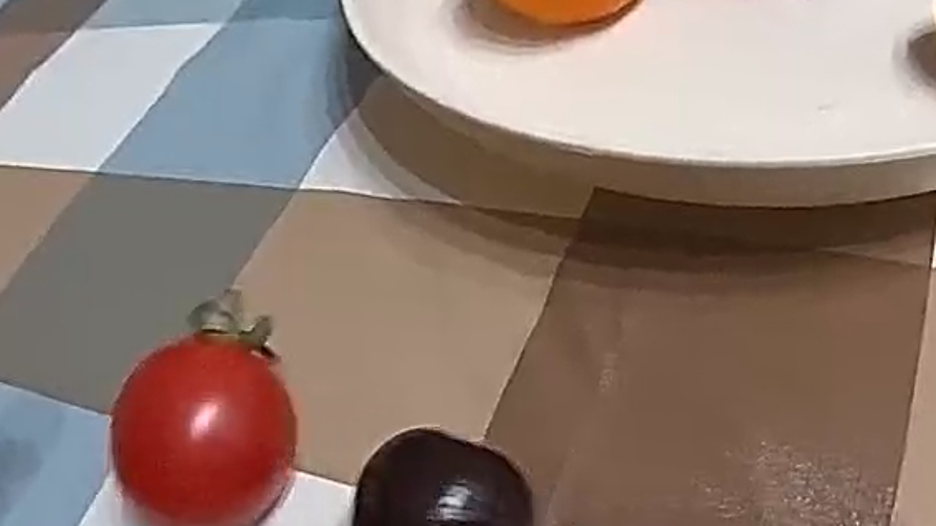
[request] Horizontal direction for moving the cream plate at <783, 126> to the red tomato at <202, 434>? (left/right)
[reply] left
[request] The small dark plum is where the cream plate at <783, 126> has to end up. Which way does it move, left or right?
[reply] left
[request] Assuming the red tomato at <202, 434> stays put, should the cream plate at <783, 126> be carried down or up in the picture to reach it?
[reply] down
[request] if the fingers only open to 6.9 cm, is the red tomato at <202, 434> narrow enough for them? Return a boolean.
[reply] True
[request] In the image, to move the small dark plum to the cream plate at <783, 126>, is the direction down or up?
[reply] up
